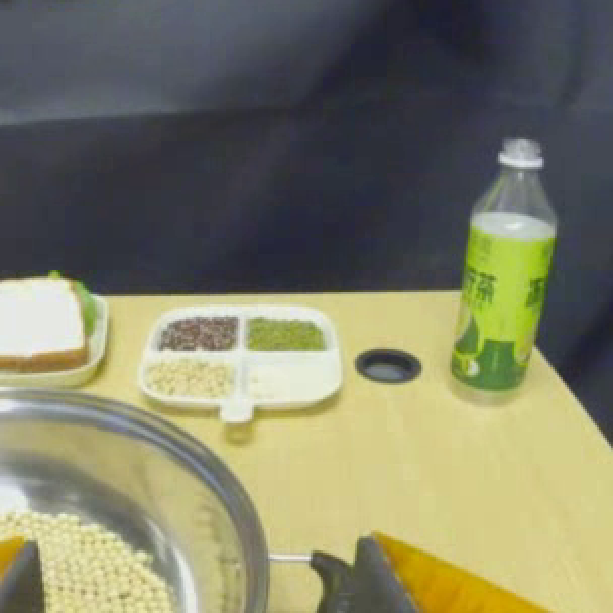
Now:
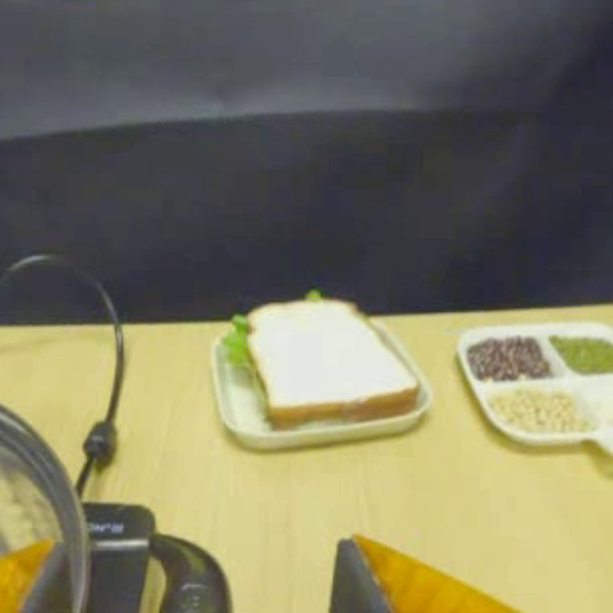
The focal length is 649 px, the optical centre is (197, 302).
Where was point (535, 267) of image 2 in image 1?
[309, 256]
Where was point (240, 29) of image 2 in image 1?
[30, 47]
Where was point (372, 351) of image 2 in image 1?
[67, 320]
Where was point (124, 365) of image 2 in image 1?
out of view
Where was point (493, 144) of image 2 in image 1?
[255, 140]
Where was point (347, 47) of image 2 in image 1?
[117, 59]
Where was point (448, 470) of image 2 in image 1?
hidden
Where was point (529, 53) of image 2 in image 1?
[293, 54]
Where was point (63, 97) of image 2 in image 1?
out of view
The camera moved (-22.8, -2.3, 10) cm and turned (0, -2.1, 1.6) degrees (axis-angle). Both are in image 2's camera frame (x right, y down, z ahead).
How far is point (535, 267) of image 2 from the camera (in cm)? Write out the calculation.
In image 1: (309, 256)
Lens distortion: too large to triangulate
Depth by eye ≈ 68.4 cm
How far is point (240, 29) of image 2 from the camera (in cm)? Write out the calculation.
In image 1: (30, 47)
Lens distortion: too large to triangulate
Depth by eye ≈ 60.7 cm
